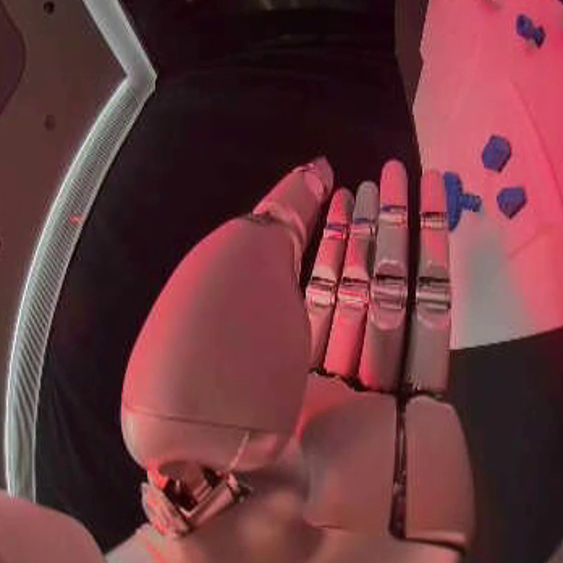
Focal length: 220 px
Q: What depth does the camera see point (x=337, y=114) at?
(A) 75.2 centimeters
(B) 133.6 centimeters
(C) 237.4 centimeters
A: (A) 75.2 centimeters
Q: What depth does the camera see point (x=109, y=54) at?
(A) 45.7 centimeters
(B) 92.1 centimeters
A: (B) 92.1 centimeters
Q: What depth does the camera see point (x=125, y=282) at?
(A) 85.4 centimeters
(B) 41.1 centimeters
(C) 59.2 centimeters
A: (A) 85.4 centimeters
